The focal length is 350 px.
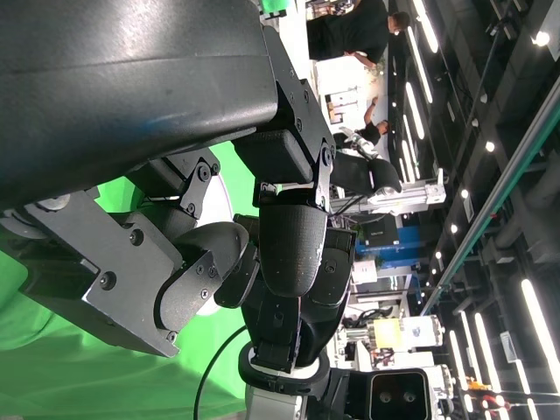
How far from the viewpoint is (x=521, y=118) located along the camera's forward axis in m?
3.754

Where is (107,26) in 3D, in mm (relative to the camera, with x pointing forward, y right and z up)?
(60, -31, 32)

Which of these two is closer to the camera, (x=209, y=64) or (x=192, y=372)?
(x=209, y=64)

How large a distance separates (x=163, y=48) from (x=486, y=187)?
5212 mm

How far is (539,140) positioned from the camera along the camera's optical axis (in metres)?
3.089

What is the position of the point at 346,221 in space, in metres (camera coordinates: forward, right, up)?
(2.915, 0.516, -0.091)

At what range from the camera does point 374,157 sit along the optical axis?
2.284m

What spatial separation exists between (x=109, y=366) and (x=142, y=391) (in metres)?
0.100

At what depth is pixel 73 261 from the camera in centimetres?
7.6

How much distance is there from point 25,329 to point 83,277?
19.4 cm

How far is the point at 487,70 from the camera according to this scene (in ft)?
12.626

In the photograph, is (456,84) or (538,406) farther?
(456,84)

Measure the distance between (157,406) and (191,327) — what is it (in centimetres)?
11.7

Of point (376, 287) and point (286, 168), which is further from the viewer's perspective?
point (376, 287)

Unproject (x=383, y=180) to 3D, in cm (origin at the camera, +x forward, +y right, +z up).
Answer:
(211.8, 60.3, 18.7)

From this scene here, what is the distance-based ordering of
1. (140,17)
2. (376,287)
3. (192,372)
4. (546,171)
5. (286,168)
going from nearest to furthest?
(140,17)
(286,168)
(192,372)
(546,171)
(376,287)

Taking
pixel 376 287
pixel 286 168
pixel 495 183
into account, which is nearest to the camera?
pixel 286 168

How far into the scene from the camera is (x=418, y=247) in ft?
18.335

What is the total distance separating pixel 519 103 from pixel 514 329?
2.690 meters

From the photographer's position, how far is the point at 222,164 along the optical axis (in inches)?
21.37

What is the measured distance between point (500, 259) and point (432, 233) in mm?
1325

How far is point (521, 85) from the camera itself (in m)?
3.283

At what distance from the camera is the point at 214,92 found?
7.7 cm
